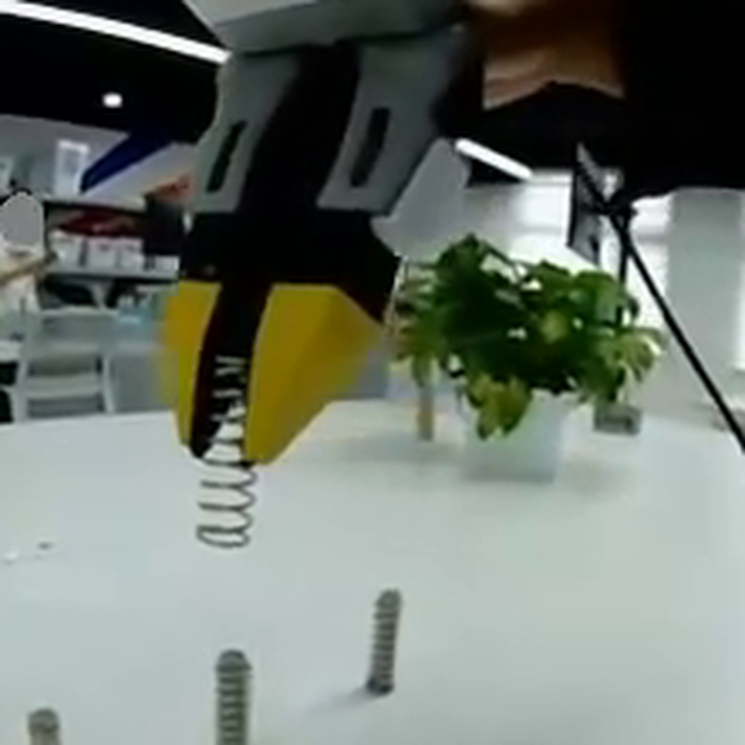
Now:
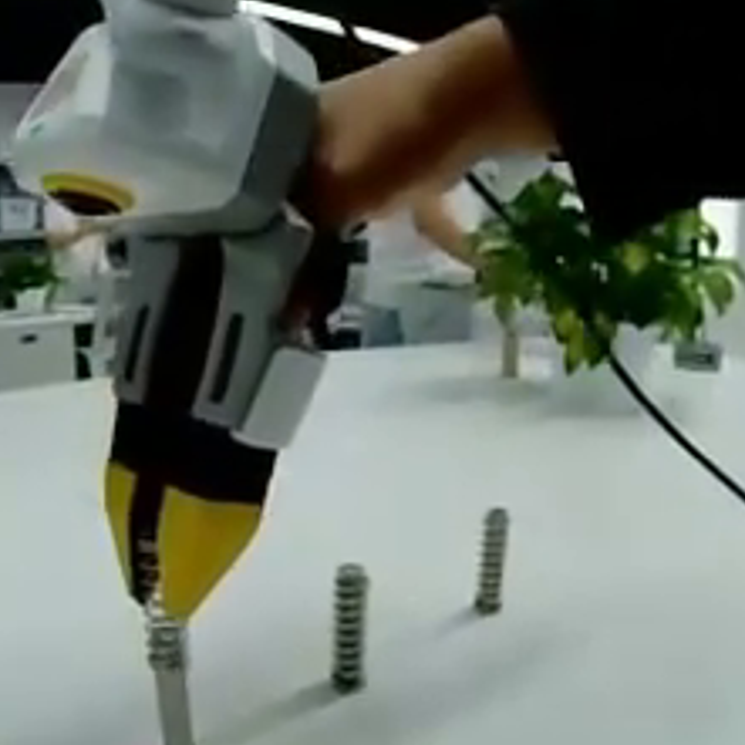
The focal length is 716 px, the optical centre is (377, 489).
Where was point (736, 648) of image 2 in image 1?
[639, 727]
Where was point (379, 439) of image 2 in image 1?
[289, 500]
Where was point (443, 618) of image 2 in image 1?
[333, 700]
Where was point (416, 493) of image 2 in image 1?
[321, 559]
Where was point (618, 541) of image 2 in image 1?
[524, 613]
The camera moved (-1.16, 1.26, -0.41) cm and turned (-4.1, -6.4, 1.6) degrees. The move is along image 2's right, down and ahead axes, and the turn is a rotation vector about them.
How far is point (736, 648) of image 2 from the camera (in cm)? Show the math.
In image 1: (639, 727)
Lens distortion: too large to triangulate
Depth by eye: about 34.8 cm
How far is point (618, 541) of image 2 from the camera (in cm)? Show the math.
In image 1: (524, 613)
Lens distortion: too large to triangulate
Depth by eye: about 50.0 cm
